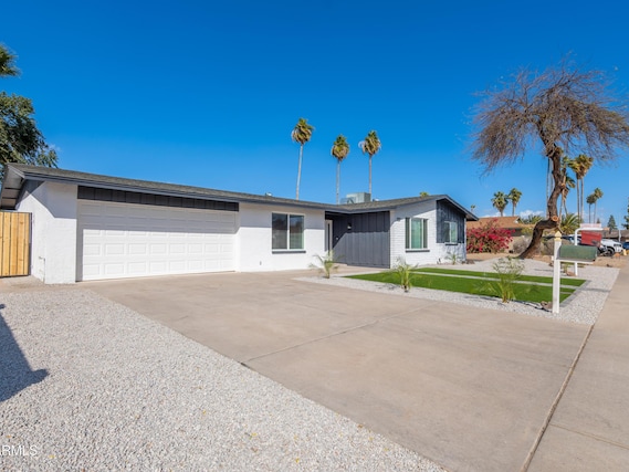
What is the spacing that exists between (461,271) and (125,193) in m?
12.8

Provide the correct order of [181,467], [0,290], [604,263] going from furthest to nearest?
[604,263], [0,290], [181,467]

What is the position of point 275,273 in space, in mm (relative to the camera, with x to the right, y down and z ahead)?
(-1473, 1428, 12605)

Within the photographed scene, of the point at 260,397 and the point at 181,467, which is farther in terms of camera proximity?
the point at 260,397

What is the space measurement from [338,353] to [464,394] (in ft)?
4.82

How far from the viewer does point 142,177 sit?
1276cm

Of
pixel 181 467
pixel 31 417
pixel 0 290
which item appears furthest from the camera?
pixel 0 290

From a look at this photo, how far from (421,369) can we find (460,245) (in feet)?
57.2

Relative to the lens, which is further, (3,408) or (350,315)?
(350,315)

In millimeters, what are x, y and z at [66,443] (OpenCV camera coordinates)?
(-1617, 1357, 2156)

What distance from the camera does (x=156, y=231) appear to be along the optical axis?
10.7 m

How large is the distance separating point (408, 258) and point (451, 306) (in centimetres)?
882

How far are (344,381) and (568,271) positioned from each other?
1429 cm

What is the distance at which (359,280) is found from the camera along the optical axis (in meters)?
10.8

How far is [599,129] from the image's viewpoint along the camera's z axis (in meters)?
13.8

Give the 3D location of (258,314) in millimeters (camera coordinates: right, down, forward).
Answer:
(-1011, 1406, 5944)

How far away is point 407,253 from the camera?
15530 millimetres

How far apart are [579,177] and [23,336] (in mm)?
52364

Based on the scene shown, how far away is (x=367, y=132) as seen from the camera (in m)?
37.2

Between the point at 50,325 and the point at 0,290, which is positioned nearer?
the point at 50,325

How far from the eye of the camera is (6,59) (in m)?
13.6

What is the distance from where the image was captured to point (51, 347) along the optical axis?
399 centimetres

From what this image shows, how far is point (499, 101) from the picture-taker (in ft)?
50.7
